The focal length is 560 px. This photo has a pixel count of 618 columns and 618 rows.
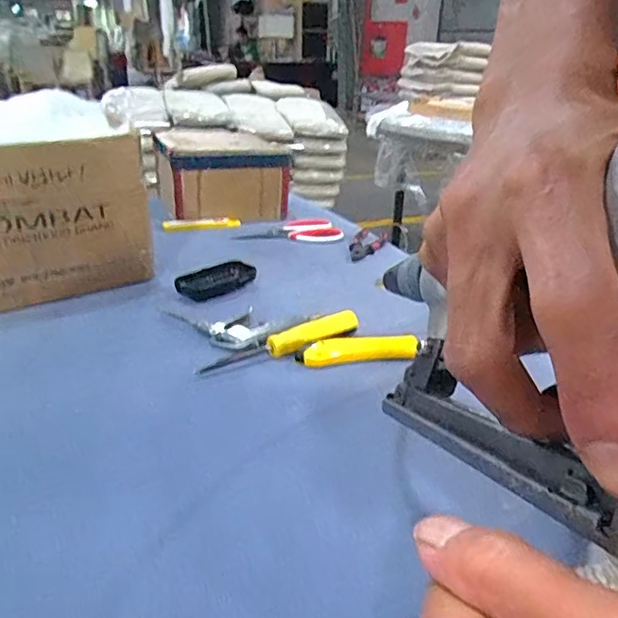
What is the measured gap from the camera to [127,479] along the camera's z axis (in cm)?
43.4

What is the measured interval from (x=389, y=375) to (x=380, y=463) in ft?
0.450

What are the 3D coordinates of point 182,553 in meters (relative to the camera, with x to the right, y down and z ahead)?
(-0.085, 0.164, 0.376)

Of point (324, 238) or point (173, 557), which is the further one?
point (324, 238)

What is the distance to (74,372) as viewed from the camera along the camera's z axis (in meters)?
0.555

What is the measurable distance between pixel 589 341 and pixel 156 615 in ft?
1.024

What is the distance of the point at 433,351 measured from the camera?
270mm

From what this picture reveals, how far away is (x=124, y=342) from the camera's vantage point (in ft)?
1.999

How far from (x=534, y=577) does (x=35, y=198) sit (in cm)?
64.9

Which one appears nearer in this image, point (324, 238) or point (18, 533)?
point (18, 533)

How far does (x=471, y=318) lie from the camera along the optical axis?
0.557 feet

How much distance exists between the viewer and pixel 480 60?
2529mm

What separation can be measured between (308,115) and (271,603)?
1.964m

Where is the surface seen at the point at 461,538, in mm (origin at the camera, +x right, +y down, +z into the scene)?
(41, 62, 151)

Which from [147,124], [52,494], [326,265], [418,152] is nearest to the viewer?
[52,494]

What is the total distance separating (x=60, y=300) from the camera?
2.283 ft

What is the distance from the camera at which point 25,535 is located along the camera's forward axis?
383mm

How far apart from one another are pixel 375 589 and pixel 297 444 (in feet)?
0.502

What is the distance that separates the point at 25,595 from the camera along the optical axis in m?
0.342

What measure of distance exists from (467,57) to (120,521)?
2602 millimetres

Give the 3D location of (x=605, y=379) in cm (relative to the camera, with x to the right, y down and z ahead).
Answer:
(6.9, 1.6, 13.0)

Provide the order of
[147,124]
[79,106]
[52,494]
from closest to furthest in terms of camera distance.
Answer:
[52,494]
[79,106]
[147,124]
